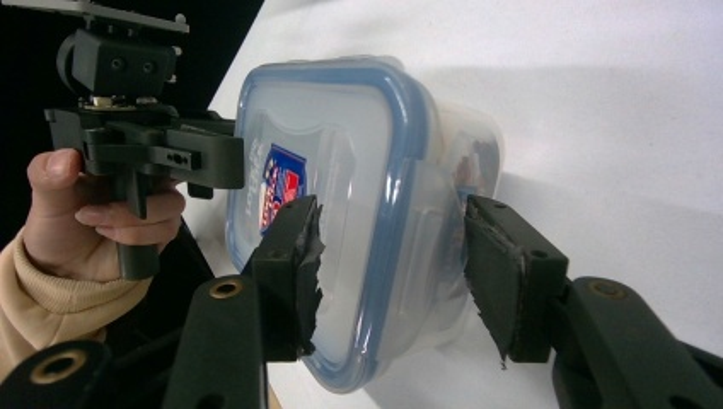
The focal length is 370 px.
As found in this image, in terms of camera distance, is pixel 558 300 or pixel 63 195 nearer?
pixel 558 300

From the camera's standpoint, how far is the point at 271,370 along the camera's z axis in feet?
0.659

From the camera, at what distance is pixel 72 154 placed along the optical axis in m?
0.189

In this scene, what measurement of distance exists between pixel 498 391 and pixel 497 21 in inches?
6.20

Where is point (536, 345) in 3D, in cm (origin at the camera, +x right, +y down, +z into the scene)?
(3.3, 2.7, 7.0)

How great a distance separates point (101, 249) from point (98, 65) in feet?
0.417

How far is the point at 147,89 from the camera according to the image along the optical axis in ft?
0.761

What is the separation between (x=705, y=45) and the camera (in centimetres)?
11.0

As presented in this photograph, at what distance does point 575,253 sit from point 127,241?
24.5 centimetres

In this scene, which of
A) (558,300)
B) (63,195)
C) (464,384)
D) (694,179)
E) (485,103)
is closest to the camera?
(558,300)

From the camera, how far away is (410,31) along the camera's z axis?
0.721 ft

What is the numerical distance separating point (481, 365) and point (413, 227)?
7.5cm

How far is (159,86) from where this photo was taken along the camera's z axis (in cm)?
23.8

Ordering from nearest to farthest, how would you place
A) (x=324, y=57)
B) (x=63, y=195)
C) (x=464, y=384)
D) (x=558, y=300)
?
(x=558, y=300) < (x=464, y=384) < (x=63, y=195) < (x=324, y=57)

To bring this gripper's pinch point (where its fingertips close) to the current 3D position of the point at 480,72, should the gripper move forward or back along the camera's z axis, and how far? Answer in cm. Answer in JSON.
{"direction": "forward", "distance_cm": 5.8}

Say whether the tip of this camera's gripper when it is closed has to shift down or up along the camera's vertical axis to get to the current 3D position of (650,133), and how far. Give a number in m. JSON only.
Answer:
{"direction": "up", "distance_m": 0.028}

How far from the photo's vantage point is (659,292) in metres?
0.099

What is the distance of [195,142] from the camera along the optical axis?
16.7 centimetres

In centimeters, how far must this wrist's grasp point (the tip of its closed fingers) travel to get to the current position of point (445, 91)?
9.9

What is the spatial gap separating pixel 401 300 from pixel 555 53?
12.3 centimetres

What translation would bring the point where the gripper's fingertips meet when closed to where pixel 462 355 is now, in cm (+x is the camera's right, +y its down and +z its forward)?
(2.7, 4.7, 1.8)

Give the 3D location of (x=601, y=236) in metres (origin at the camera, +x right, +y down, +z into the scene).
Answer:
(0.074, 0.010, 0.113)

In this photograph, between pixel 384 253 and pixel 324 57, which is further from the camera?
pixel 324 57

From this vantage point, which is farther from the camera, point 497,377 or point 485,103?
point 485,103

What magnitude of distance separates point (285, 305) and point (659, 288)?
99mm

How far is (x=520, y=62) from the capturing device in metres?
0.156

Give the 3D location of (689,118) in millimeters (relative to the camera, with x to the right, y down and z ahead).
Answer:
(95, -25, 107)
